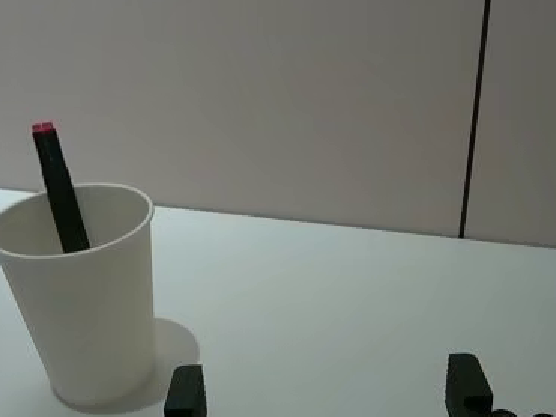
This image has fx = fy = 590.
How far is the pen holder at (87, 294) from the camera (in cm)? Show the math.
True size ≈ 7.4 cm
Edges: (25, 321), (150, 263)
Size in pixels = √((150 - 25)² + (321 - 263)²) = 138 px
Distance from the camera = focal length · true size / size in pixels = 590 · 7.4 / 138 = 31.6 cm
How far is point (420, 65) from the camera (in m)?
0.46
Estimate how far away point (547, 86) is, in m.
0.44
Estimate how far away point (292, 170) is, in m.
0.54
